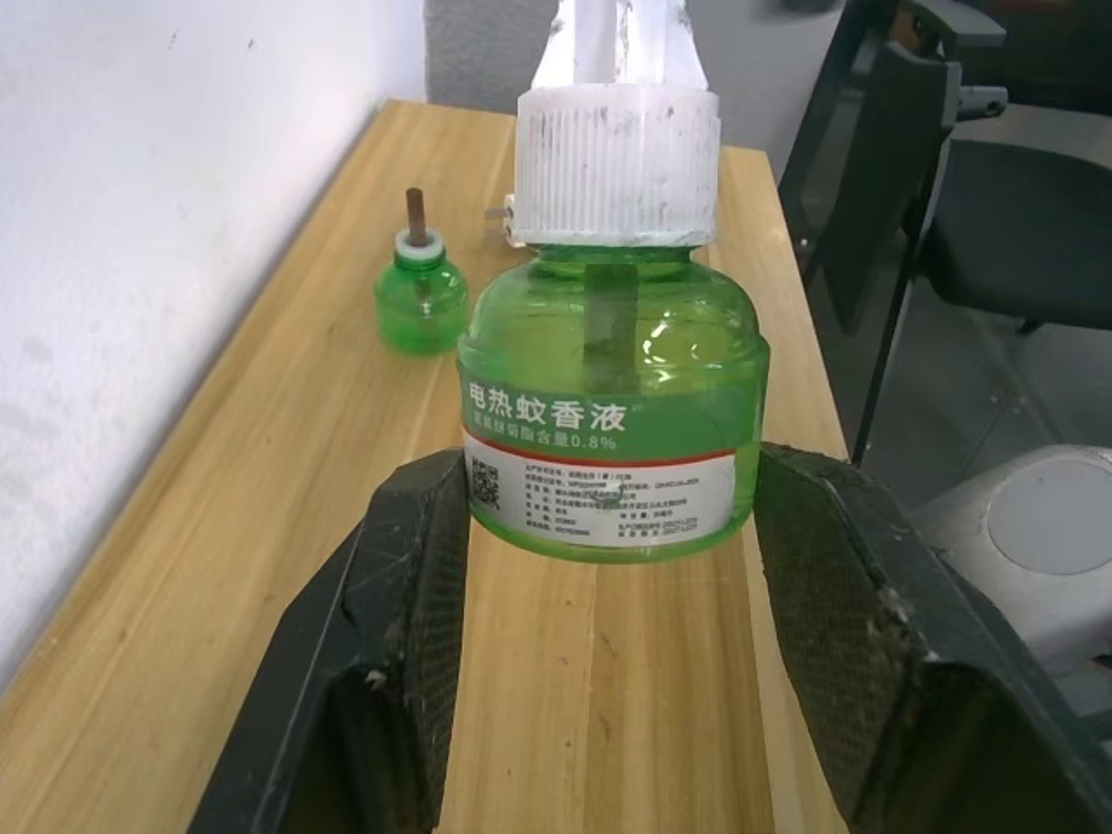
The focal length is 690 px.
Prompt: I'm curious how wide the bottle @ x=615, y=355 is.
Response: 3.7 cm

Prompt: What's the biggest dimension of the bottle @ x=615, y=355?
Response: 5.6 cm

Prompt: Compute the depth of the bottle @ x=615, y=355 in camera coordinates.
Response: 8.1 cm

